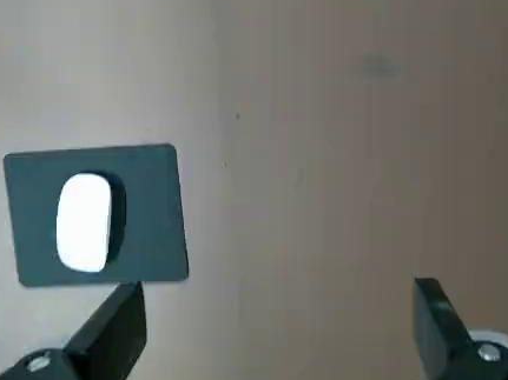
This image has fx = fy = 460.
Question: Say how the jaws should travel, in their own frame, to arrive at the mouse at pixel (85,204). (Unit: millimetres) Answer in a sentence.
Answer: The TCP reaches the mouse at pixel (85,204) after a tool-frame translation of 243 mm left, 77 mm down and 347 mm forward.

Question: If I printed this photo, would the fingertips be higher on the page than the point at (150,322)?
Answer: Yes.

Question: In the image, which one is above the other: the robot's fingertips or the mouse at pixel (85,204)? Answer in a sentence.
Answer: The mouse at pixel (85,204) appears above the robot's fingertips in the image.

